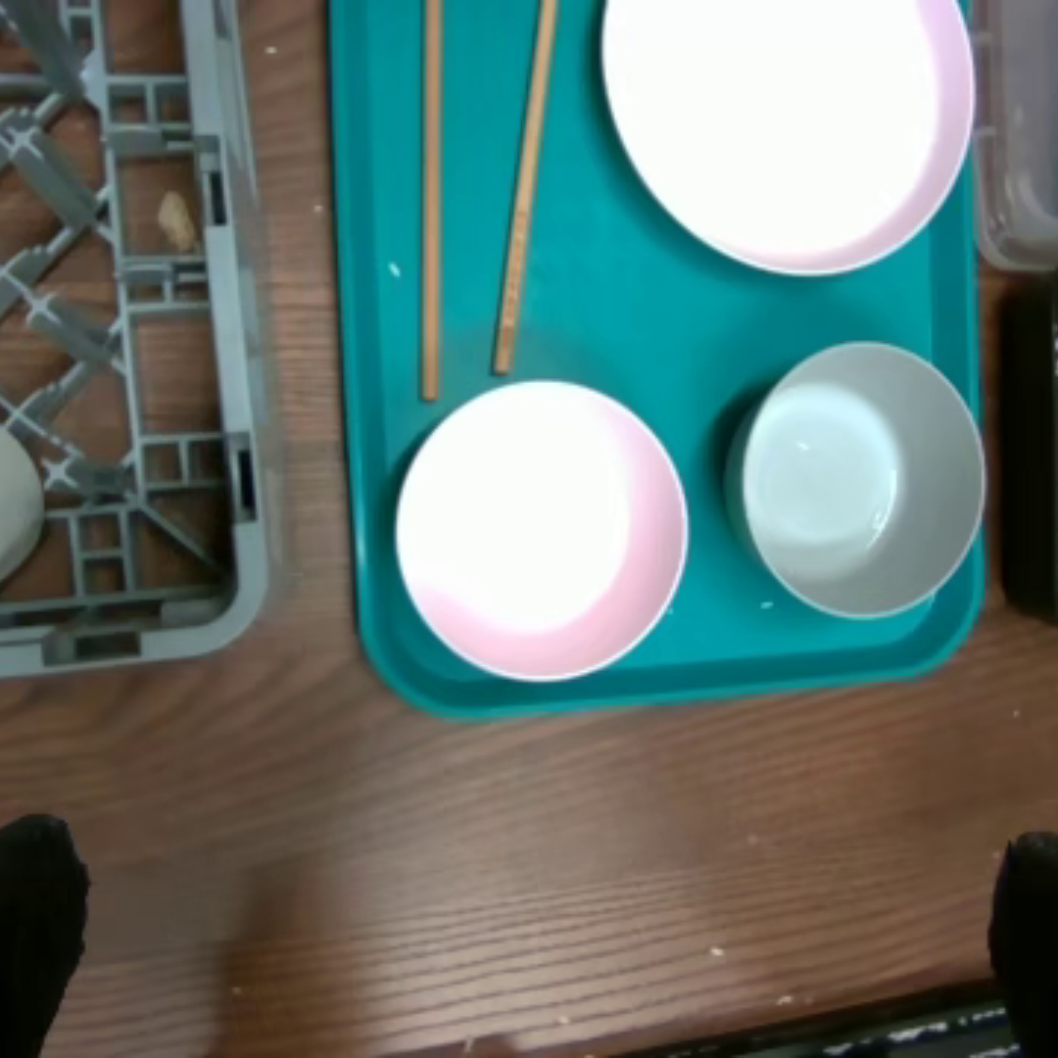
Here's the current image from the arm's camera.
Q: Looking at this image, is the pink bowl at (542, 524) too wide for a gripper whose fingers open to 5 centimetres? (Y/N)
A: Y
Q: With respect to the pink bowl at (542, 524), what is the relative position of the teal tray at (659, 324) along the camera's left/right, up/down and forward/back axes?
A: 5 centimetres to the right, 9 centimetres up, 3 centimetres forward
